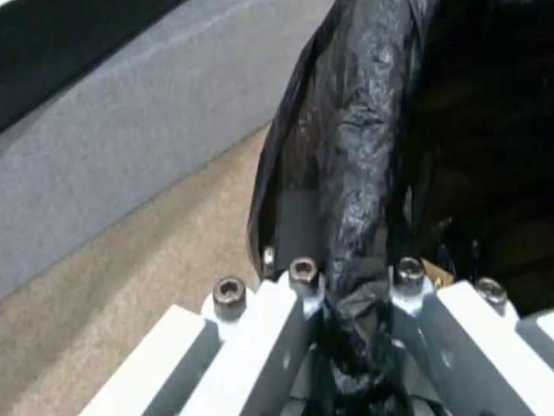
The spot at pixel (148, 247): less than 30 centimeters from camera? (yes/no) no
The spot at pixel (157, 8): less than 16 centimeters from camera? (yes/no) no
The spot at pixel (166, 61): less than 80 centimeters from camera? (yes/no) yes
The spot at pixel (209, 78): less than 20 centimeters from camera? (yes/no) no
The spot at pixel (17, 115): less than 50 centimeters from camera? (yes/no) yes
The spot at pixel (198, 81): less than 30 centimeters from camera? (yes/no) no
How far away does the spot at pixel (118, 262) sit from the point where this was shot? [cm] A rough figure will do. 48
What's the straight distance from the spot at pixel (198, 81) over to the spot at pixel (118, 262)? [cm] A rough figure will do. 20
